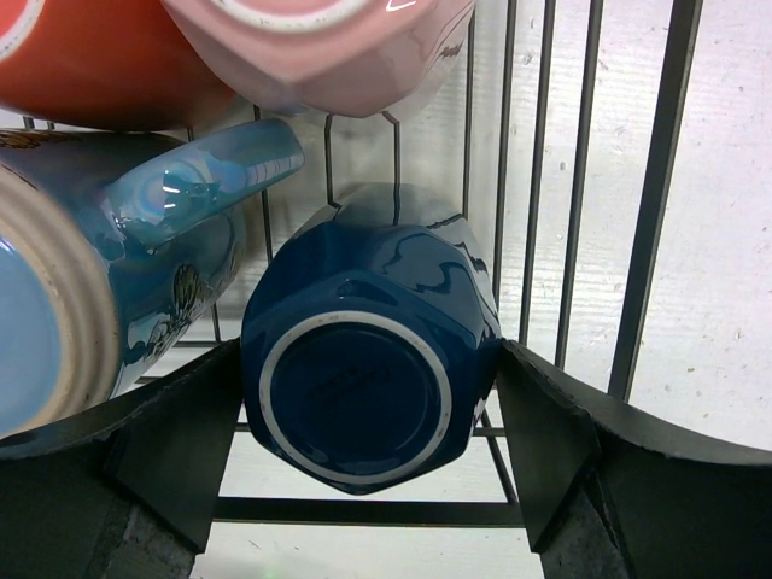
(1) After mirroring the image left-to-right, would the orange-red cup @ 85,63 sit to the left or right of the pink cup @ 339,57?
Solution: Right.
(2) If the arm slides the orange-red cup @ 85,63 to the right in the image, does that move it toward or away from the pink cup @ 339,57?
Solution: Toward.
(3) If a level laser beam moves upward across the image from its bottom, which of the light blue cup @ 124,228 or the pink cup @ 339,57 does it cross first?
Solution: The light blue cup.
